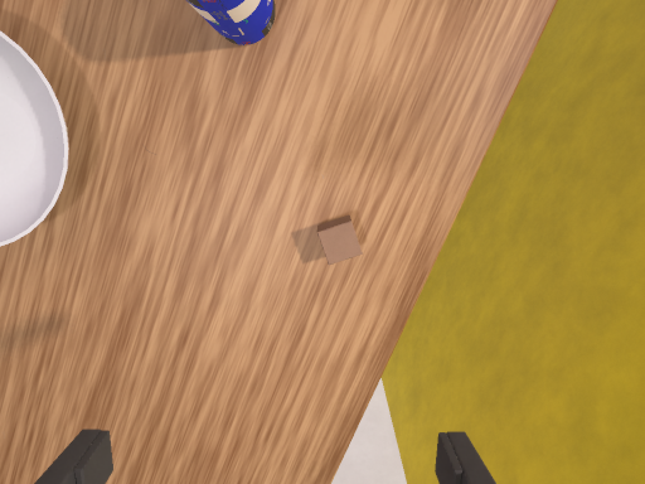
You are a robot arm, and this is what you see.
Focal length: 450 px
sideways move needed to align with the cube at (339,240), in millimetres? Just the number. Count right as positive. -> 32
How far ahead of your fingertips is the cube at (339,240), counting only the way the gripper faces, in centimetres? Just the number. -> 26.0
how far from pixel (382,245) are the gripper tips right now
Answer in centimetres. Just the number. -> 29.9
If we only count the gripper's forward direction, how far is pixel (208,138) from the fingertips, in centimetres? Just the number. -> 29.3
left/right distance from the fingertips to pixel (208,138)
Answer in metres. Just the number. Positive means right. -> -0.082
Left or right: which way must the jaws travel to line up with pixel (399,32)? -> right
